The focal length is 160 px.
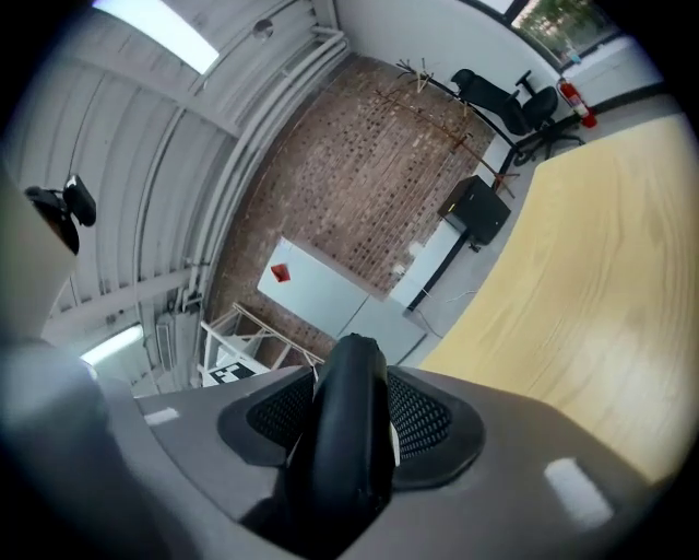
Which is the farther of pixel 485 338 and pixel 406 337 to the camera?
pixel 406 337

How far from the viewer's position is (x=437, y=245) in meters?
1.635

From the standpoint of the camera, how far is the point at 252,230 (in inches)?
69.24

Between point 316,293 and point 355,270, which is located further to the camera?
point 355,270

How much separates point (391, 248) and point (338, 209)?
0.700 m

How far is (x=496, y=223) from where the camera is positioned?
3.599 feet

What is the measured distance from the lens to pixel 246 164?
135.7cm

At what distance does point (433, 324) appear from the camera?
1373mm

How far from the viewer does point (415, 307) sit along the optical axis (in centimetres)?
181.6

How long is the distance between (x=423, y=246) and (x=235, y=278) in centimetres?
234.8

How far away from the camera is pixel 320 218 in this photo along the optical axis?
5.496 ft

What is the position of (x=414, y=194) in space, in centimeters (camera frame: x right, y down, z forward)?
(66.6, -94.6, 153.1)

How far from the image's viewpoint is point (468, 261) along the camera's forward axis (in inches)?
53.75

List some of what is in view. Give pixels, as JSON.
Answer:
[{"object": "case", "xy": [350, 439]}]

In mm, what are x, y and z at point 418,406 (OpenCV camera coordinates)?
(36, 64, 72)

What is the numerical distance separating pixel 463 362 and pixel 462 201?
1396mm

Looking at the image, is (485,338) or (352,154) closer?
(485,338)

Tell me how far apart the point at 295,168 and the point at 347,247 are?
1.057m
